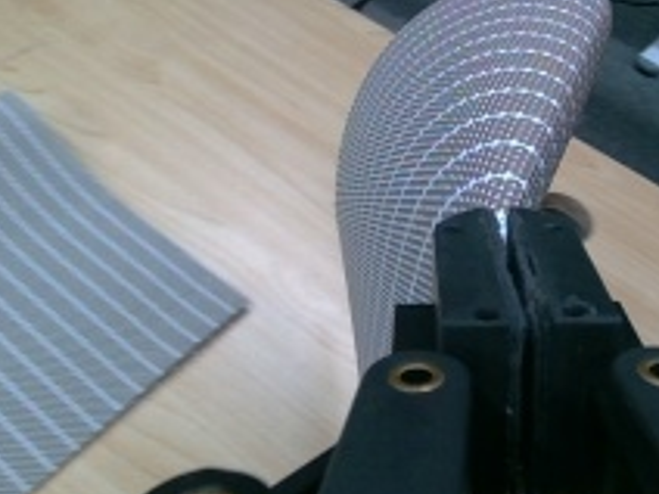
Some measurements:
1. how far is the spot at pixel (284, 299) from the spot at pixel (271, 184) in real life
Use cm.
Estimated: 9.2 centimeters.
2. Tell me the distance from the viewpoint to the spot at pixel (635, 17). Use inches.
The depth is 69.2 inches.
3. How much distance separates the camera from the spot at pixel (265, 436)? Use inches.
Somewhere near 14.3 inches.
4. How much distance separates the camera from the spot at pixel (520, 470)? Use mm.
82 millimeters.
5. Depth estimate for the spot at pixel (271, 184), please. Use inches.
Looks like 18.4 inches.
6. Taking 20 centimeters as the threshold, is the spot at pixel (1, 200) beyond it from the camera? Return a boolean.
True
